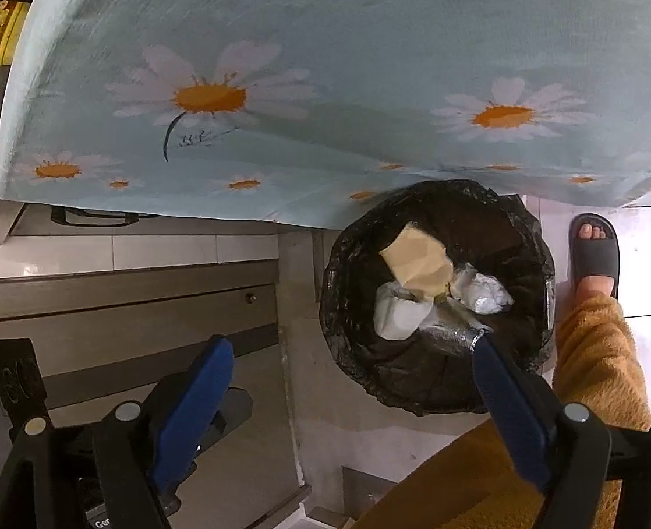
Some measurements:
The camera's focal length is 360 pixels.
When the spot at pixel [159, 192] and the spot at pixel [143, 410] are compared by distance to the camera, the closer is the spot at pixel [143, 410].
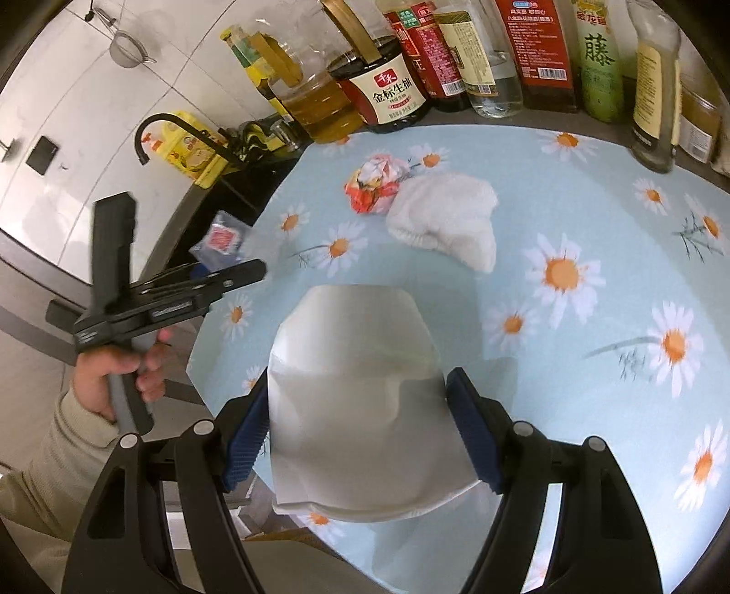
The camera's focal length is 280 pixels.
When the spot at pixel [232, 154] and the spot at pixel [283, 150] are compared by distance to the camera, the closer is the spot at pixel [283, 150].
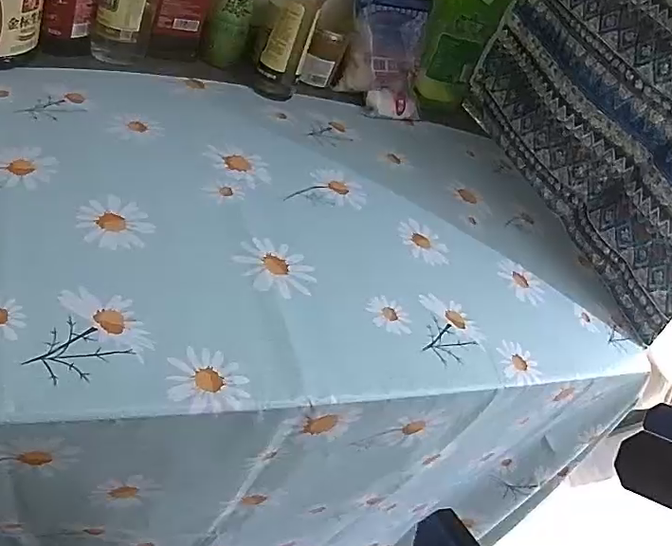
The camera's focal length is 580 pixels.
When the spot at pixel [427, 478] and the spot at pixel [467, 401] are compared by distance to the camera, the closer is the spot at pixel [467, 401].
